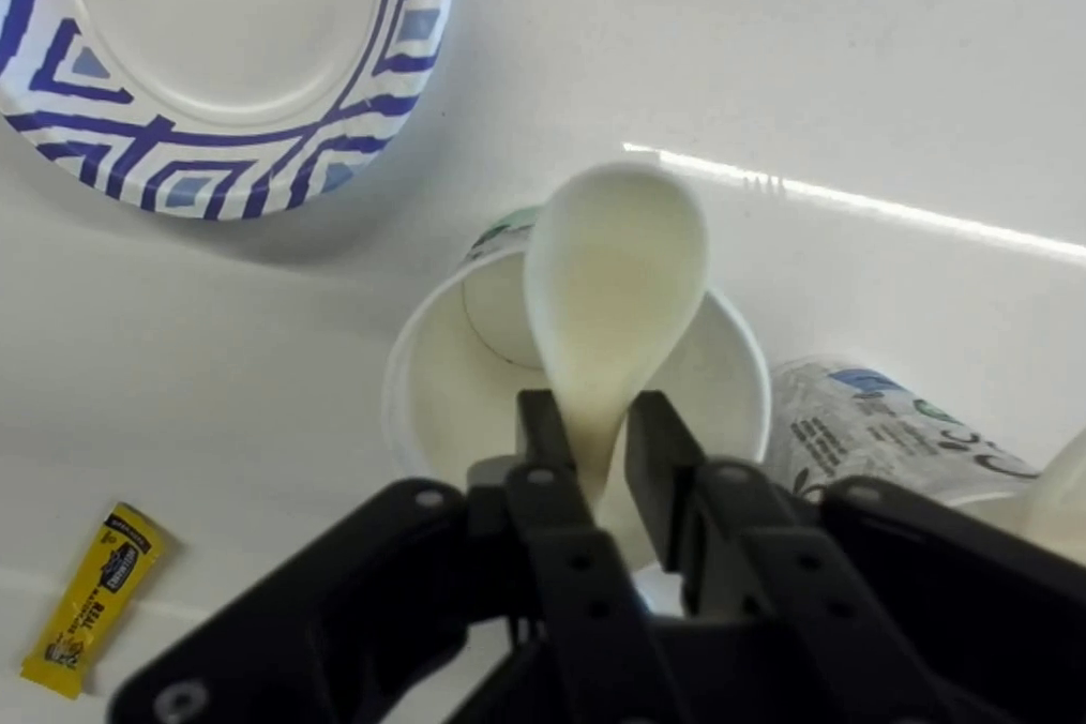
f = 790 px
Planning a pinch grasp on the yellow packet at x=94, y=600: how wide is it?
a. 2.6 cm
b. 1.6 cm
a
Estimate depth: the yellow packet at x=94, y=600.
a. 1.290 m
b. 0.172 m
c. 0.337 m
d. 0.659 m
c
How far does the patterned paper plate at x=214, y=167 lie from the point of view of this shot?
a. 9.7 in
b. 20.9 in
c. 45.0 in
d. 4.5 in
a
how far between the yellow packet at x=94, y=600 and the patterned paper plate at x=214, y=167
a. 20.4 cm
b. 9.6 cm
a
